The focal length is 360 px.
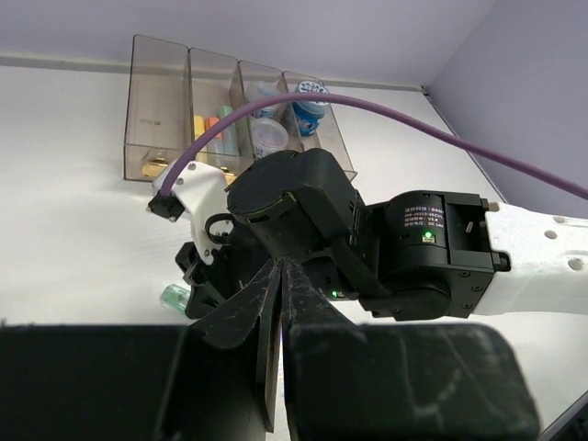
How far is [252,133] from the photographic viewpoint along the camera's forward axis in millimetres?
521

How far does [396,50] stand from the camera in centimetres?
80.2

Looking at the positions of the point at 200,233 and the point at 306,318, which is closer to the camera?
the point at 306,318

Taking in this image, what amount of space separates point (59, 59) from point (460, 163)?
0.78 metres

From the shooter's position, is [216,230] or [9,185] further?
[9,185]

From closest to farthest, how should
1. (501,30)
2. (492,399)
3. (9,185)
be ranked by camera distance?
1. (492,399)
2. (9,185)
3. (501,30)

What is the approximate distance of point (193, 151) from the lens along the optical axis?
27.3 centimetres

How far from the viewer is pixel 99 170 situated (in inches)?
17.57

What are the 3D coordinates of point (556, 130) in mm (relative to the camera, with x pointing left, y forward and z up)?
(-535, 733, 197)

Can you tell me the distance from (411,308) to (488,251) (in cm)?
5.8

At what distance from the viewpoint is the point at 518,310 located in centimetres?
23.3

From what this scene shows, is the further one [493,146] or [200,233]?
[493,146]

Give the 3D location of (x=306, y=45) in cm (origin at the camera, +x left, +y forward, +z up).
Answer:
(-1.9, 69.3, 34.9)

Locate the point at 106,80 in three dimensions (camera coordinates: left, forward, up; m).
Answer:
(0.284, 0.530, 0.216)

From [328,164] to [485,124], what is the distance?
2.627 feet

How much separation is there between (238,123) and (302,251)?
370 millimetres

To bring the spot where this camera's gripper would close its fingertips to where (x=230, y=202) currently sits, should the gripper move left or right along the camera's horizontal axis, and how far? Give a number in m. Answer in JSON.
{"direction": "left", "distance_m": 0.036}

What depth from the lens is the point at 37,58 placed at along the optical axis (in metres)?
0.51

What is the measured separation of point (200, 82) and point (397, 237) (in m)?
0.50

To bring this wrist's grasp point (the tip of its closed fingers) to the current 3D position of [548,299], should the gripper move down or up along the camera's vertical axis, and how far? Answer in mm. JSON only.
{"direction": "down", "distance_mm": 30}

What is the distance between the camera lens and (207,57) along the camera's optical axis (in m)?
0.57

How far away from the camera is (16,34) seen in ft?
1.59

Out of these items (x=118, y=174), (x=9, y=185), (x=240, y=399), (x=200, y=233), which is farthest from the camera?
(x=118, y=174)

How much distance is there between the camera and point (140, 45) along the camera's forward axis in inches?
20.90

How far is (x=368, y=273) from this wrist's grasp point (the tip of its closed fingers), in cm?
9.2

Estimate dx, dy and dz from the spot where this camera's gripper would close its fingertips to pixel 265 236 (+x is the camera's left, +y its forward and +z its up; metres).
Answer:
(0.013, 0.075, 0.009)

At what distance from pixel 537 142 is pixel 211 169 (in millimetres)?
767
